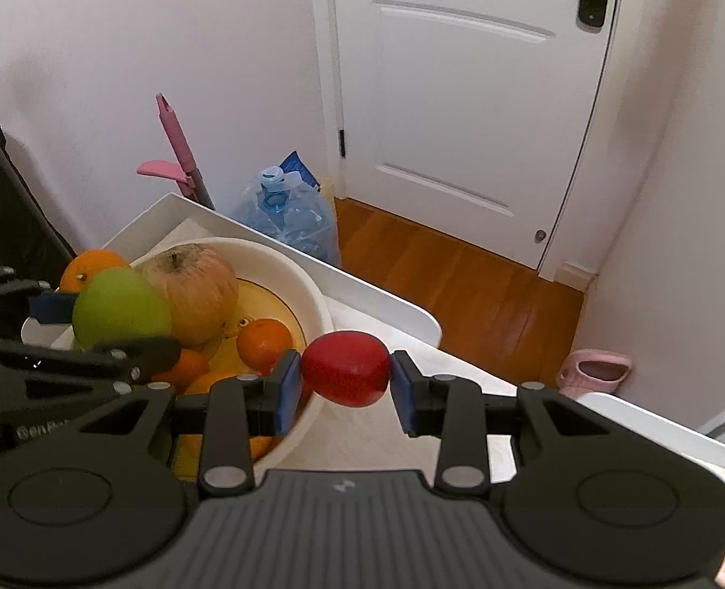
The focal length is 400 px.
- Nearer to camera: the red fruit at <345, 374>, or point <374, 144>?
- The red fruit at <345, 374>, it seems.
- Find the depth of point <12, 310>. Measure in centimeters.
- Close to 13.9 cm.
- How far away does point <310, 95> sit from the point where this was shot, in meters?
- Point <310, 95> sits about 1.155 m away.
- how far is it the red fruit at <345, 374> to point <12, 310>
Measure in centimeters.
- Close to 16.2 cm.
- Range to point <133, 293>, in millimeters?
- The camera is 167 mm from point <133, 293>.
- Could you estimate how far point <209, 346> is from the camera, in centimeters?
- 26.3 cm.
